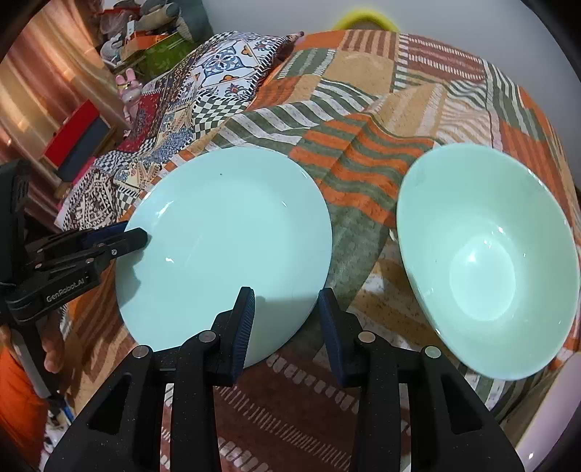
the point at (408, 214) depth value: 10 centimetres
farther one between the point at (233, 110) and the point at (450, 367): The point at (233, 110)
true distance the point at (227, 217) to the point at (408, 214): 13 centimetres
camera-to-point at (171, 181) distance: 19 centimetres
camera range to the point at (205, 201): 19 centimetres
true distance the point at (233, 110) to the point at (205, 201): 26 centimetres
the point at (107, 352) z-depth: 15 centimetres
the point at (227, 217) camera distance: 17 centimetres
